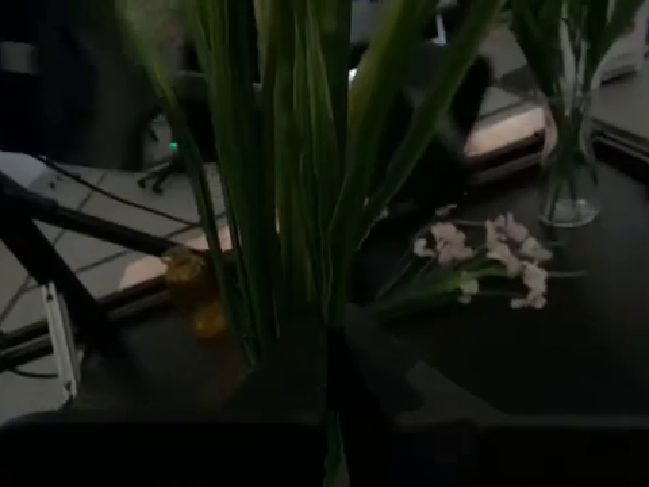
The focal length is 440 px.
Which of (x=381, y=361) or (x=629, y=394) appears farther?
(x=629, y=394)

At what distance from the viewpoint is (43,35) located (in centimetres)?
12.7

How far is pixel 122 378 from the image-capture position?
51.9 centimetres

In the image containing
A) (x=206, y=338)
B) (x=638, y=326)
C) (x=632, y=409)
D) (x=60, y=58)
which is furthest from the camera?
(x=206, y=338)

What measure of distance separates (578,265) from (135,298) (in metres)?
0.56

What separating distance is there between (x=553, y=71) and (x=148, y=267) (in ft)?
1.99

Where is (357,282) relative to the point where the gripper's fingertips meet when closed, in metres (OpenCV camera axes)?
(0.037, 0.026, 0.416)

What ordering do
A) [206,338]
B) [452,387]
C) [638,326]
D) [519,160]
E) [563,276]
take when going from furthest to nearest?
[519,160] > [206,338] > [563,276] > [638,326] > [452,387]

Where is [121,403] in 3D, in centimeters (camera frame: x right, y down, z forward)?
(-23.3, 18.3, 48.4)

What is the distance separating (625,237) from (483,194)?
17.0 centimetres

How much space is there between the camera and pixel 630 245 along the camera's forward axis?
45.0cm

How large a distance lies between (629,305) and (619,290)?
0.060 feet

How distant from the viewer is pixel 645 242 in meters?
0.45

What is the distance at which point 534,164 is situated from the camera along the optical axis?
598mm

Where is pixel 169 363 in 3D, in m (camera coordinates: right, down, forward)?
(-0.187, 0.144, 0.516)

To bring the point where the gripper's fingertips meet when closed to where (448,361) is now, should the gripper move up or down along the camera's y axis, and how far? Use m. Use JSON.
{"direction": "down", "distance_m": 0.086}

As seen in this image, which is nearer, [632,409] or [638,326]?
[632,409]

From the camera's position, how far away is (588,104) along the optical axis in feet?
1.44

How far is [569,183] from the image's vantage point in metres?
0.48

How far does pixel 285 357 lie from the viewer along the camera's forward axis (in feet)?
0.24

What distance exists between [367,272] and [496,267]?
146 millimetres

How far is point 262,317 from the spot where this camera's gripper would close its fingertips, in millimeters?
17

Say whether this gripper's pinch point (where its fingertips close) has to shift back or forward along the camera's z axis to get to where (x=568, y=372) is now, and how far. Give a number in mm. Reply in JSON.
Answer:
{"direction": "forward", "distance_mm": 251}

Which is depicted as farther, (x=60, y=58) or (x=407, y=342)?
(x=407, y=342)

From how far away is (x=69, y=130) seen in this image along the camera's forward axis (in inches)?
5.39

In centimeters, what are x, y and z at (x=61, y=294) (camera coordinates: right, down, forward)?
(-34.8, 6.7, 55.4)

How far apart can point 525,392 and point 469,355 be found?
0.181ft
